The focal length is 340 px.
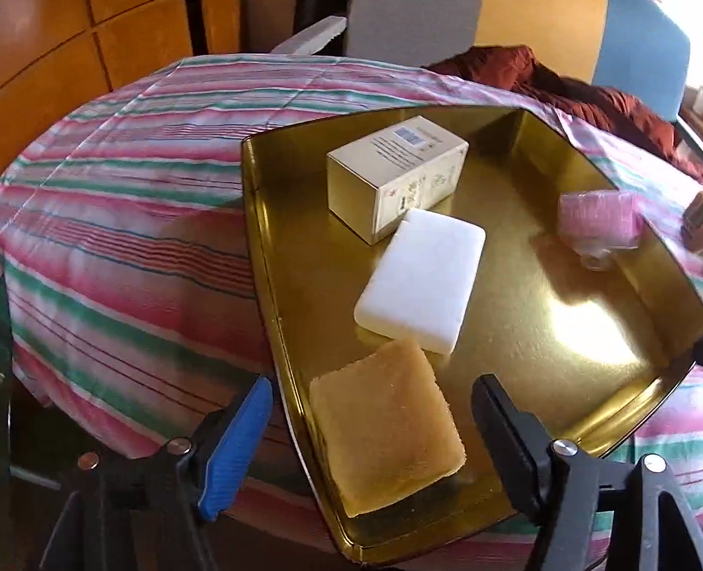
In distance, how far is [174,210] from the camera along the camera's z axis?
10.51 inches

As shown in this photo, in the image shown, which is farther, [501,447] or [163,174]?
[163,174]

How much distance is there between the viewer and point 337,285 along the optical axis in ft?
0.711

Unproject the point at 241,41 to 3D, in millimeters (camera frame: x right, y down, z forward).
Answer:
(-454, -968, 1048)

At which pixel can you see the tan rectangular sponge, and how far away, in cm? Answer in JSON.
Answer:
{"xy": [387, 439], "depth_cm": 12.8}

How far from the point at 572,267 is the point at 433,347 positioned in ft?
0.482

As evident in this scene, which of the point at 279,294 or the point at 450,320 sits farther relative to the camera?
the point at 279,294

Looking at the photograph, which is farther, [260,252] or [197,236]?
[197,236]

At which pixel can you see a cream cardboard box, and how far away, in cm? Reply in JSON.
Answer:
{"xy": [397, 175], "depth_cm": 20.3}

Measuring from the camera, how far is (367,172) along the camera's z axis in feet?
0.665

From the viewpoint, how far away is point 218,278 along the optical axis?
0.223 metres

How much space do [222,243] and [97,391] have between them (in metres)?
0.143

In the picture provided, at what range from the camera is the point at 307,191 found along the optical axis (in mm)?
271

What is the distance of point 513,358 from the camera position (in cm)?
18.7

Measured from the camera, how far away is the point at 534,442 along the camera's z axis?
7.1 cm

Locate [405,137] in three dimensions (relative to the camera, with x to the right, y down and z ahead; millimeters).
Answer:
(39, -109, 230)

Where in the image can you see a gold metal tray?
(677, 280)

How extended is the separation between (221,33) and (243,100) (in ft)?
2.907

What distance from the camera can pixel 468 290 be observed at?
193 millimetres

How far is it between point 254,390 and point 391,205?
0.496 ft

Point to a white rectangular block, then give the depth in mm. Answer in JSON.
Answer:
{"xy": [423, 280], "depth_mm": 193}
